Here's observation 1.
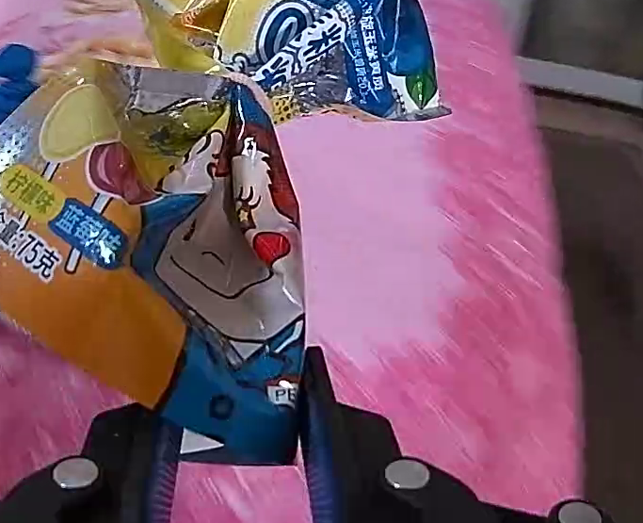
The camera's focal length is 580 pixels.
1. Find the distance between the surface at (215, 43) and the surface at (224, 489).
18.2 cm
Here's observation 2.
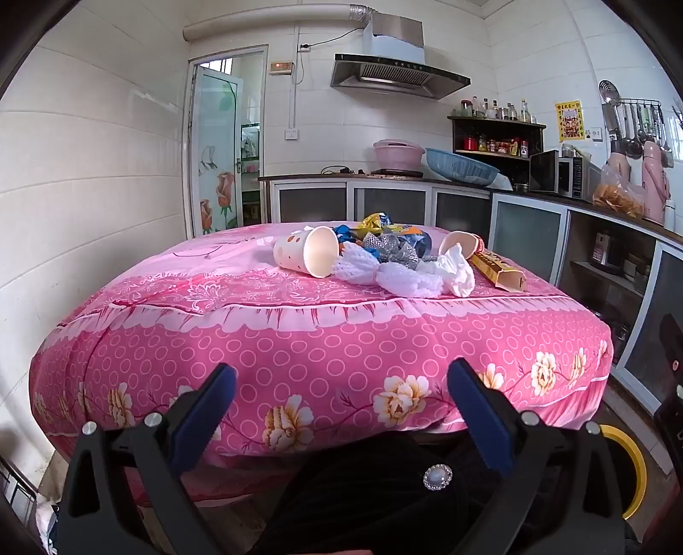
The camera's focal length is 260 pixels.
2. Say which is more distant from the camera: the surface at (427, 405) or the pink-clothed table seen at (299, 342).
the pink-clothed table seen at (299, 342)
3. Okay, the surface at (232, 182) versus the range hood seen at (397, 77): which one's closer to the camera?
the range hood seen at (397, 77)
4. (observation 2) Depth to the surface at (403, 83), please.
153.2 cm
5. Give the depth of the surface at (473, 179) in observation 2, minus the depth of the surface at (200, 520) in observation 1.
114.7 cm
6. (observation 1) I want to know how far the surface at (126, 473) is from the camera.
8.3 cm
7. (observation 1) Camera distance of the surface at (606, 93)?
130.9 cm
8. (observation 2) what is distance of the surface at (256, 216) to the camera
263.3 cm
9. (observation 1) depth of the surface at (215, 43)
15.5 cm
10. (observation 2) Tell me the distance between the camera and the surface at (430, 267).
32.5 cm
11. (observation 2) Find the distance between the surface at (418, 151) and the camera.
154.4 cm
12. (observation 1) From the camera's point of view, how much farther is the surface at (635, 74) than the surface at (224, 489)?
104.5 cm
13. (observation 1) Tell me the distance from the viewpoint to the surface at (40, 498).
7.0 cm
